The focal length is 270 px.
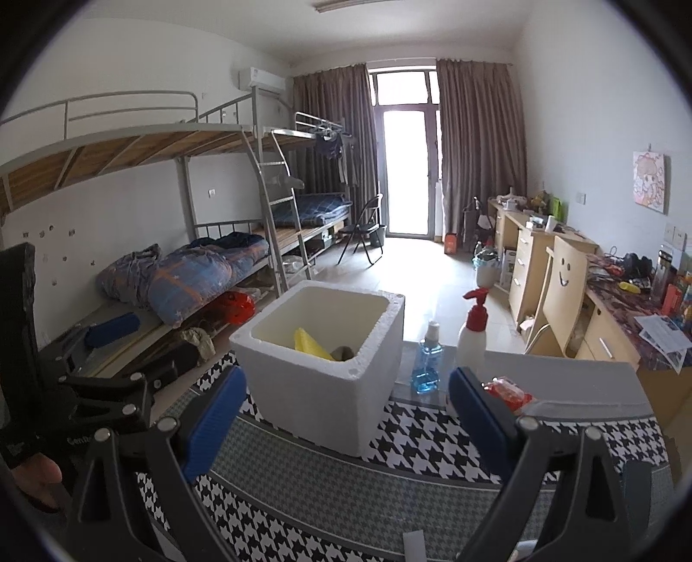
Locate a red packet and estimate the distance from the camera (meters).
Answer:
(506, 391), 0.342 meters

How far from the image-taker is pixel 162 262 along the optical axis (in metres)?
1.25

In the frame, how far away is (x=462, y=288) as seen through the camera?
7.723ft

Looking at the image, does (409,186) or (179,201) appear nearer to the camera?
(179,201)

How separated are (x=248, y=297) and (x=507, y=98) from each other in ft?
12.84

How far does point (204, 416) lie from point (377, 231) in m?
3.35

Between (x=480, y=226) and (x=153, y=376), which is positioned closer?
(x=153, y=376)

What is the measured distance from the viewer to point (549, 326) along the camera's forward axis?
3.711 feet

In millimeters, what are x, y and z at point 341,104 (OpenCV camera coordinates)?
(-63, -2716, 3092)

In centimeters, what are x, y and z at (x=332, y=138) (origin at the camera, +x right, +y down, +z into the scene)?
(-15.6, -175.0, 260.0)

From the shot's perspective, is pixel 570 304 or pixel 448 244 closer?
pixel 570 304

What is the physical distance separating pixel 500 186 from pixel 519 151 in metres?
0.59

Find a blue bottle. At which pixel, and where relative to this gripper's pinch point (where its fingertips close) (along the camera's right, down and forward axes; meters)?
[426, 368], offset (0.122, 0.076, 0.252)

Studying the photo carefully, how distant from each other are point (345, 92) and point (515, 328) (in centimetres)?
365.3

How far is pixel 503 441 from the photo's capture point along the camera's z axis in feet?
0.20

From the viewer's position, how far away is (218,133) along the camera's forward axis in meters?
1.41

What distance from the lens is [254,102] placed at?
1535mm

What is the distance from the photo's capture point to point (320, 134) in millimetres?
2492

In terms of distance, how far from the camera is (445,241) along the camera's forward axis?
3.18 m
